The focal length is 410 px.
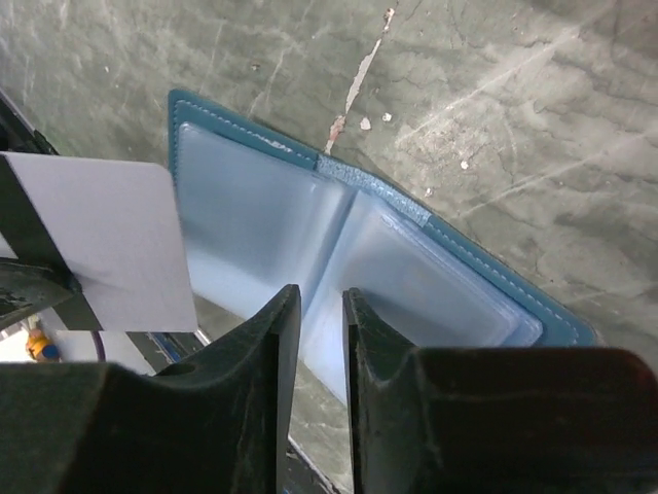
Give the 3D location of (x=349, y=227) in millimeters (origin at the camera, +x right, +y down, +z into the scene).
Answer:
(4, -6, 140)

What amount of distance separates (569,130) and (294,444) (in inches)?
9.17

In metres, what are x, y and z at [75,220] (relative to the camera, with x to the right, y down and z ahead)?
(-0.072, -0.006, 0.111)

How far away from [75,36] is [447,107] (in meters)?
0.23

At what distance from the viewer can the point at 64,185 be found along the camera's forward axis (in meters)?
0.10

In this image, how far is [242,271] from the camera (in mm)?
173

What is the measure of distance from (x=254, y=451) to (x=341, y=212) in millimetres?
79

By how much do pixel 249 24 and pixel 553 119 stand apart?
0.11 m

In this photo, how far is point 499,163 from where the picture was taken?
111 mm

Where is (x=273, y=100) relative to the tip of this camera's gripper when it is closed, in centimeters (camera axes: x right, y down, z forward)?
(-2.1, -7.2, 0.5)

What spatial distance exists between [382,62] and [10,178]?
0.342ft

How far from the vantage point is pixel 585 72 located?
0.09 m

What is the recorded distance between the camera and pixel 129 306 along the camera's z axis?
0.14 m

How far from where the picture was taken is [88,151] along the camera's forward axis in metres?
0.28

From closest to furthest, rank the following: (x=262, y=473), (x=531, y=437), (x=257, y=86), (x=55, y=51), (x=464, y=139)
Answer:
1. (x=531, y=437)
2. (x=262, y=473)
3. (x=464, y=139)
4. (x=257, y=86)
5. (x=55, y=51)

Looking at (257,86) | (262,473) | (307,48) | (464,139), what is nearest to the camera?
(262,473)

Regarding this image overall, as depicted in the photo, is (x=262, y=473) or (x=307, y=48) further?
(x=307, y=48)

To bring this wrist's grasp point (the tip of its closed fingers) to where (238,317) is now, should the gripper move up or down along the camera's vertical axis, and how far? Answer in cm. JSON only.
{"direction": "down", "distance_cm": 2.6}

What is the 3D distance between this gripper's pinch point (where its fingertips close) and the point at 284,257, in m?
0.02

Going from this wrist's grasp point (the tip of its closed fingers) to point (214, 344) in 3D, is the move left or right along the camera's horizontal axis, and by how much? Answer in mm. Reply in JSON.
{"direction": "left", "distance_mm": 24}

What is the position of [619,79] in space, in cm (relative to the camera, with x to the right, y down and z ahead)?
(6.2, -3.6, 8.8)

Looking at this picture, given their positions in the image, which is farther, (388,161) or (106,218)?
(388,161)

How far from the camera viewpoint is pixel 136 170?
10.0 centimetres

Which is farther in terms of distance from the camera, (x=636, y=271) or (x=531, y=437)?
(x=636, y=271)

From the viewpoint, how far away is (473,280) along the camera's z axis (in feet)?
0.40

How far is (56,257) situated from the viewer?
0.12 metres

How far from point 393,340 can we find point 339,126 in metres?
0.08
